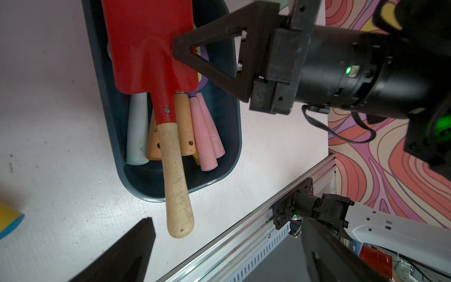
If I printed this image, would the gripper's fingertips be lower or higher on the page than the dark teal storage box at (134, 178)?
In the image, the gripper's fingertips appear lower than the dark teal storage box at (134, 178).
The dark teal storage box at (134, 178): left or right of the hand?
The answer is left.
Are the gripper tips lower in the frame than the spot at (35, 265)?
No.
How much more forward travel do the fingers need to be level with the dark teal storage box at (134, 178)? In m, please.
Roughly 0.076 m ahead of the tips.
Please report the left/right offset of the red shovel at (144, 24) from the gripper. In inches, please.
From here, 2.6 in left.
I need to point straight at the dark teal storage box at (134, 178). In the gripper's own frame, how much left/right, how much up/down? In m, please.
It's 0.103 m left and 0.029 m down in the gripper's frame.
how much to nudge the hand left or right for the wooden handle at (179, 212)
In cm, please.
About 3.7 cm left, I think.
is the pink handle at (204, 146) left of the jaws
Yes.
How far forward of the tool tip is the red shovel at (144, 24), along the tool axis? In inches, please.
Roughly 3.7 in.
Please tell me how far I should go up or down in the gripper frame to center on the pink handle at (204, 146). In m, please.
For the arm to point straight at the pink handle at (204, 146), its up/down shift in the gripper's own frame is 0.021 m down.
